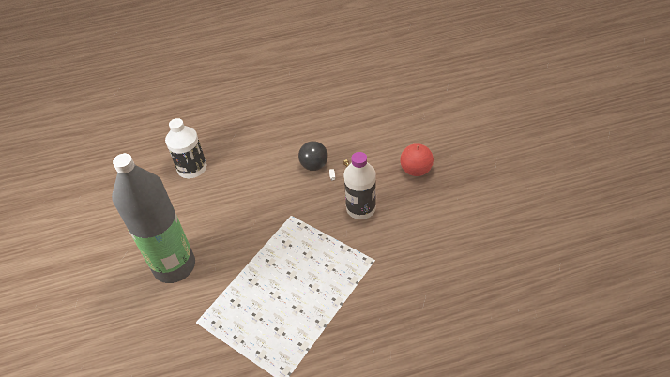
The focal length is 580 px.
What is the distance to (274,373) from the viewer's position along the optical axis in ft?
3.29

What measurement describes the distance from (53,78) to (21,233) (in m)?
0.54

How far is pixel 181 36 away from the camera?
5.492 feet

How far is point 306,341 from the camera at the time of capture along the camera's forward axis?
1037 mm

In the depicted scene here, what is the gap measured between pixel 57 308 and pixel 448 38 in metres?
1.17

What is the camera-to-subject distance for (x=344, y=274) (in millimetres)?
1124

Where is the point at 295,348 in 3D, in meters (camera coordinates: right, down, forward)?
(-0.071, 0.286, 1.031)

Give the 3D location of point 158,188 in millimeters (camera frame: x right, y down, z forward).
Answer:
(-301, 1, 972)

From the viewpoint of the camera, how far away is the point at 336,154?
4.372 ft

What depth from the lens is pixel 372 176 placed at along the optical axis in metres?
1.13

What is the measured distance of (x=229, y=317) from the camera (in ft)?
3.53

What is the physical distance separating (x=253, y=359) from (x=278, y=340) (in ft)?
0.18

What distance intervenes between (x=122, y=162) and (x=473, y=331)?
2.195ft

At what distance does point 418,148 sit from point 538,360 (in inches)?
18.96

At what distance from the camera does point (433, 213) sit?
1208mm

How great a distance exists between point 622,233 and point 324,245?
0.59 meters

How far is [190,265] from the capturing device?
1.13 m

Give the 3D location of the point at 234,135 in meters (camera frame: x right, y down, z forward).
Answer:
(-0.245, -0.129, 1.392)
